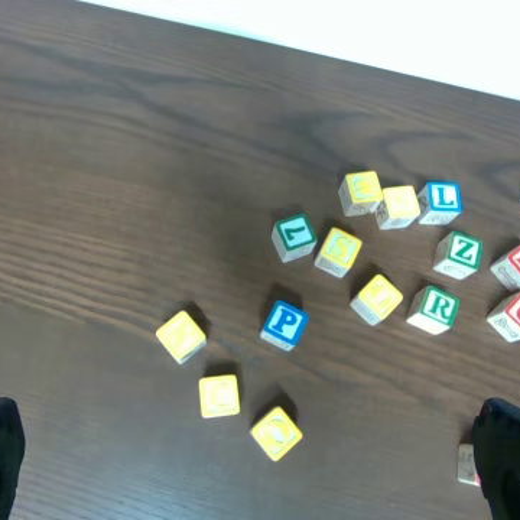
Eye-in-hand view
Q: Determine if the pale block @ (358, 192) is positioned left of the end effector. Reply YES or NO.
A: NO
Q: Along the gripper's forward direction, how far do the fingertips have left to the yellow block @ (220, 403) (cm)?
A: 21.0
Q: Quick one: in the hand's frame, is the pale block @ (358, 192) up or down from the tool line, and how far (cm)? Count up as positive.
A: -6.3
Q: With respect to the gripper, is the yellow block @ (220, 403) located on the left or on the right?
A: left
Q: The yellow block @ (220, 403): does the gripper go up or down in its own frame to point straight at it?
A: down
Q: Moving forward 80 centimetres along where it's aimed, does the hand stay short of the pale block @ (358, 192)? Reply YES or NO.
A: NO
